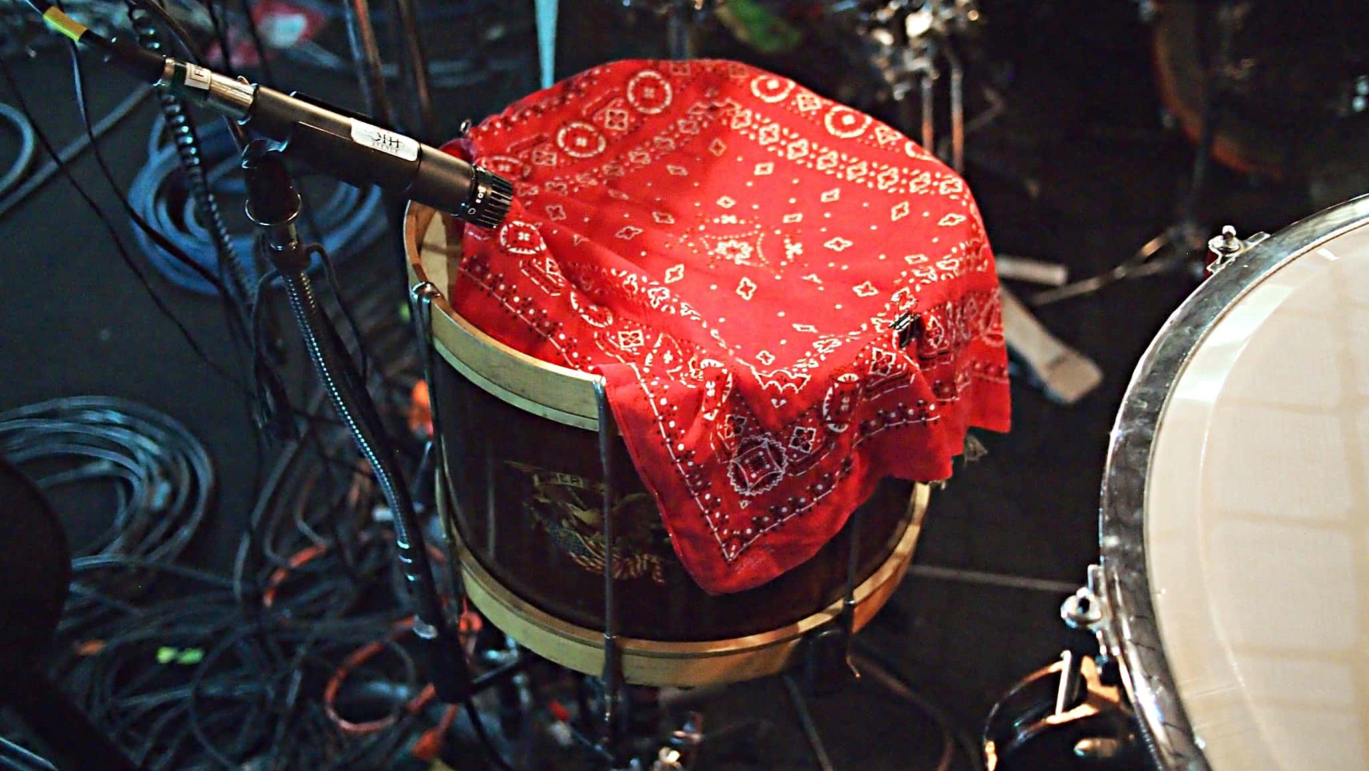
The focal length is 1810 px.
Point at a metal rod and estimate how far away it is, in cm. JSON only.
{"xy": [608, 571], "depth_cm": 112.1}
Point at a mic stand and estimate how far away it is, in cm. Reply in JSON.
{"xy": [353, 407], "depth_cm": 109.7}
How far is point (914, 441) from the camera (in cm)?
110.7
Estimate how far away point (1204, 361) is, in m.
1.05
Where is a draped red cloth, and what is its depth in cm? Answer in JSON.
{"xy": [739, 294], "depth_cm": 113.3}
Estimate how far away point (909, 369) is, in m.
1.08
